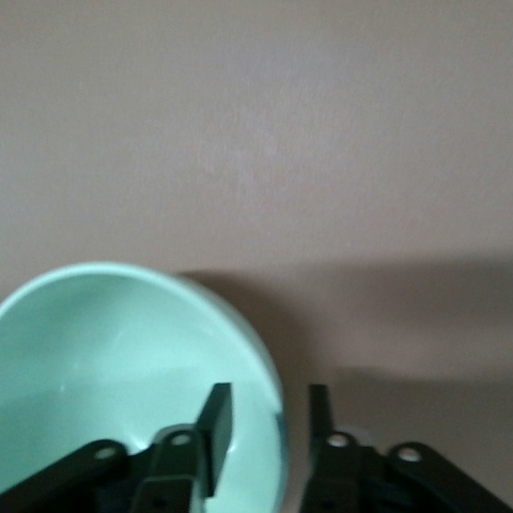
left/right shift for the pale green bowl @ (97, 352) (centimeters; count right as positive) = -8.7
the pale green bowl up/down offset (gripper frame) (centimeters; count down as positive) = -0.9
TCP to the pale green bowl along tool axis (centimeters) = 4.0
